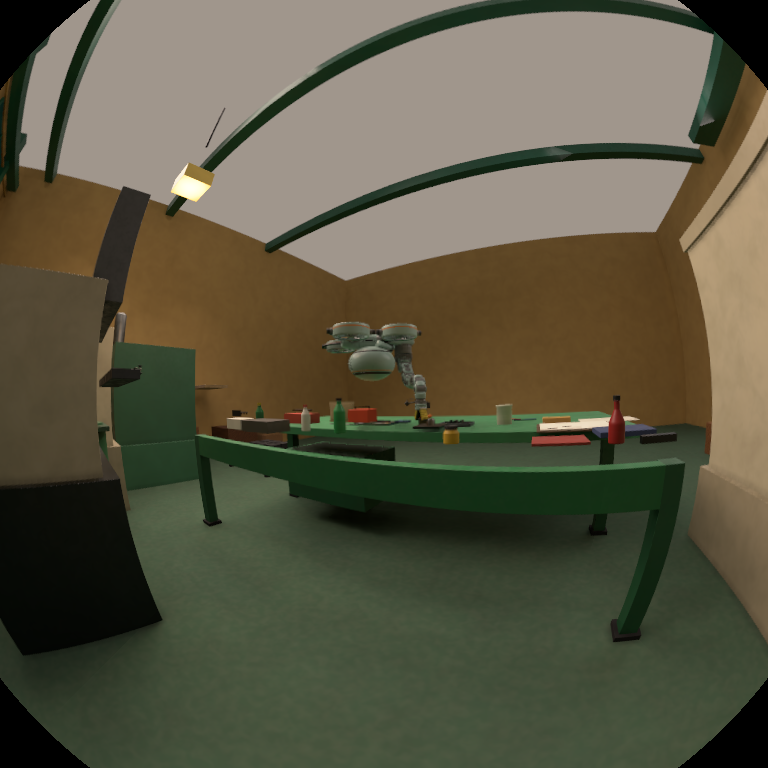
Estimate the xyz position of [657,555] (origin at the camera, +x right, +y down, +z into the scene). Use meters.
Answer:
(0.986, 0.618, 0.582)

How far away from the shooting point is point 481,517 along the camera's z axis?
2213mm

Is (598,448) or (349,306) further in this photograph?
(349,306)

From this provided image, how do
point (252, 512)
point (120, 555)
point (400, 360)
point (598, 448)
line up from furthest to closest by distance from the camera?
point (598, 448), point (252, 512), point (400, 360), point (120, 555)

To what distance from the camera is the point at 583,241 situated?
5932mm

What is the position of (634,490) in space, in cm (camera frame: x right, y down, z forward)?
(83.7, 35.6, 67.3)

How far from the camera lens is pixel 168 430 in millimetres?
3041

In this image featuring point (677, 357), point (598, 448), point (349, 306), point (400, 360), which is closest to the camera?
point (400, 360)

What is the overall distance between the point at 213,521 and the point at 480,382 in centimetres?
688.1

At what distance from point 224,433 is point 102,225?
487.0cm

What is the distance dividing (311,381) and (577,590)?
7.849m

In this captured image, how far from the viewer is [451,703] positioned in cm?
53.6

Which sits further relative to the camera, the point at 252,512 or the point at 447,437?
the point at 252,512

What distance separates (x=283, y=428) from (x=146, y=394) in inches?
97.32

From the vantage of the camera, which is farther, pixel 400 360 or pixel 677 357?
pixel 677 357

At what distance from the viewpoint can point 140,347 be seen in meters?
2.735

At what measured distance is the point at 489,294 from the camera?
734.0 centimetres

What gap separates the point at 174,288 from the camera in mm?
4588

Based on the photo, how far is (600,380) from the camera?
19.198 ft

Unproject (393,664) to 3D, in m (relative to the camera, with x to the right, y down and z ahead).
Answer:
(0.037, 1.100, 0.766)

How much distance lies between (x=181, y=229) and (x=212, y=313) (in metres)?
2.069

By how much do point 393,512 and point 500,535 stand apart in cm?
101.8

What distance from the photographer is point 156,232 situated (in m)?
4.049
